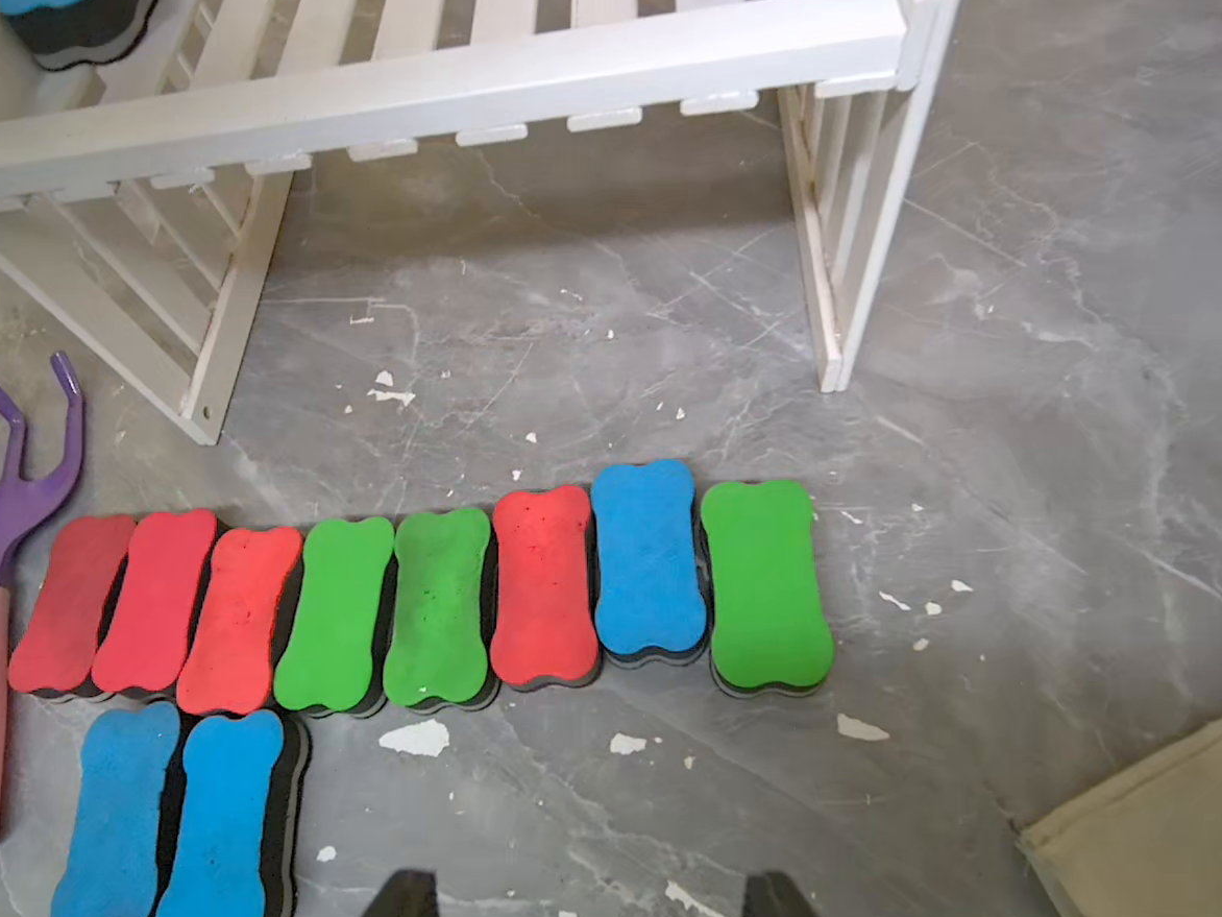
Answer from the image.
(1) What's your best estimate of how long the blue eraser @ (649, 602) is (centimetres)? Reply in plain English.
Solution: At its longest, the blue eraser @ (649, 602) measures roughly 6.8 cm.
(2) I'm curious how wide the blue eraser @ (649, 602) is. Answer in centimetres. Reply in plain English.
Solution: Measured across, the blue eraser @ (649, 602) comes to 3.5 cm.
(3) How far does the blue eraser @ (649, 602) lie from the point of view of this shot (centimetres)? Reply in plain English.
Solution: The blue eraser @ (649, 602) sits 24.7 cm from the camera.
